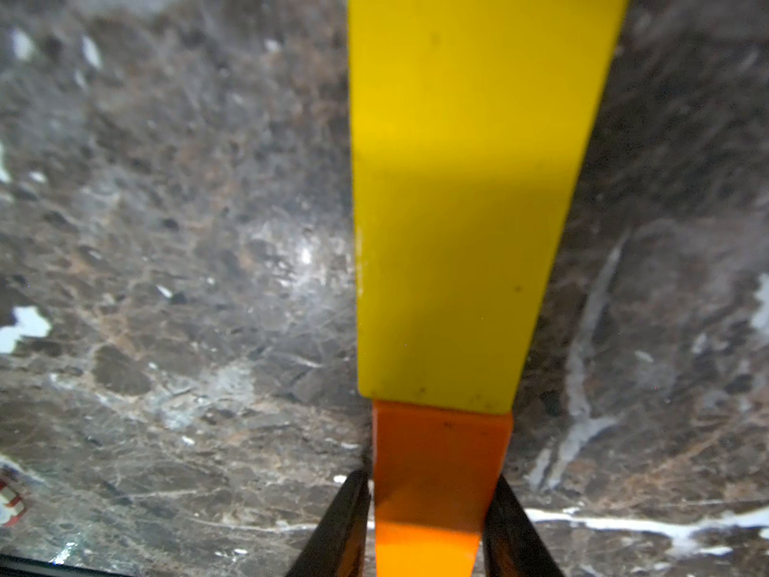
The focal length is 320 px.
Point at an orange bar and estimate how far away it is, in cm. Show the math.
Location: (441, 449)
Edges: (375, 488), (494, 488)
Size in the image = 494 - 375 = 119 px
Real size ≈ 2.8 cm
Distance from the camera = focal length · real size / size in the image = 320 · 2.8 / 119 = 7.5 cm
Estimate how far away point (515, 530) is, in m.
0.068
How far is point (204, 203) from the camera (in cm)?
6.3
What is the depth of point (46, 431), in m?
0.104
